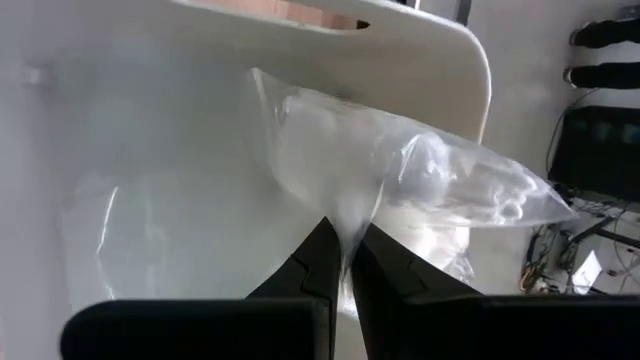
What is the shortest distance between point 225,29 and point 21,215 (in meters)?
0.102

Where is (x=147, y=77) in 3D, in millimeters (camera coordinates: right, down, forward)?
(-70, -41, 133)

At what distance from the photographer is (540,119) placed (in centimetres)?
183.0

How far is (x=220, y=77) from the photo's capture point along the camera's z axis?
141mm

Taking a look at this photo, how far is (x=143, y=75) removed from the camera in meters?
0.132

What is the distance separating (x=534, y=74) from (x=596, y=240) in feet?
4.731

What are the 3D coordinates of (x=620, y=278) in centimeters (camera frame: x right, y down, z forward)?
(236.3, 78.1, 251.8)

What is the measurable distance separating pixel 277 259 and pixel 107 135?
0.098m

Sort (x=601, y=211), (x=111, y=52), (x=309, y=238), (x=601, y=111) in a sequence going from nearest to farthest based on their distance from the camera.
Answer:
1. (x=309, y=238)
2. (x=111, y=52)
3. (x=601, y=111)
4. (x=601, y=211)

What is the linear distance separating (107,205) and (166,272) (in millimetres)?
41

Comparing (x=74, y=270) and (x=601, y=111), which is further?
(x=601, y=111)

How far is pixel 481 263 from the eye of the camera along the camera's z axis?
6.319ft

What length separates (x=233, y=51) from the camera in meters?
0.132

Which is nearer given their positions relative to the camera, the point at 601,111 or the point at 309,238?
the point at 309,238

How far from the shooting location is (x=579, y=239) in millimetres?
2234

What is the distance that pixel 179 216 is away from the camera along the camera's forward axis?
0.156m

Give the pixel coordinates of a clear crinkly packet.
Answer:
(420, 190)

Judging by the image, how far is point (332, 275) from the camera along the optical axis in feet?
0.226
